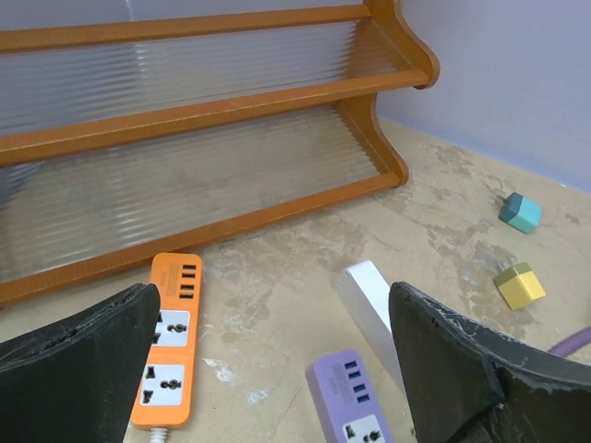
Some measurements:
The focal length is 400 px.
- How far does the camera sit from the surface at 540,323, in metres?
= 0.480
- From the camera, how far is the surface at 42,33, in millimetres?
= 354
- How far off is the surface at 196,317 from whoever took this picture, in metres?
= 0.370
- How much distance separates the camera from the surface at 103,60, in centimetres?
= 39.0
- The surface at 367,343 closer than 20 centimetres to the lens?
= No
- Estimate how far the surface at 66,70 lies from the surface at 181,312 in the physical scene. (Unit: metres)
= 0.258
